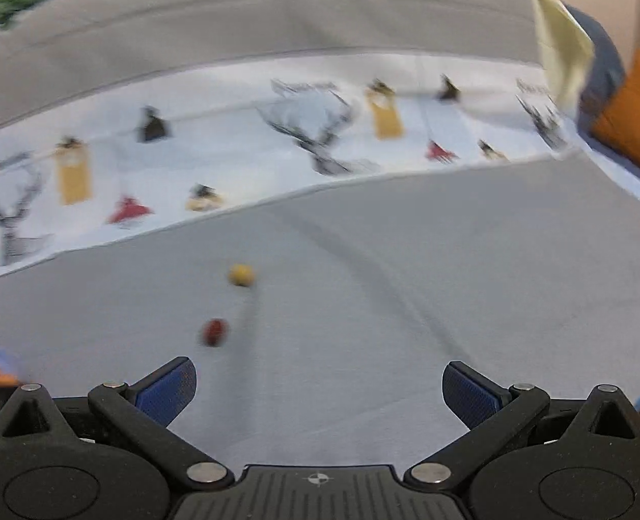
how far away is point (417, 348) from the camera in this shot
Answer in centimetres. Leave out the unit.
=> 37.3
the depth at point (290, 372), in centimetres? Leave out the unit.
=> 35.5
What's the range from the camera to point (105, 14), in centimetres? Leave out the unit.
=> 51.8
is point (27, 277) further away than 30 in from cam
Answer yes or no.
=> No.
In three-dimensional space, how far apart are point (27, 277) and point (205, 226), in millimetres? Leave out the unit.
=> 318
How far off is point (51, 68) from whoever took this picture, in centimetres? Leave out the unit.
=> 51.6
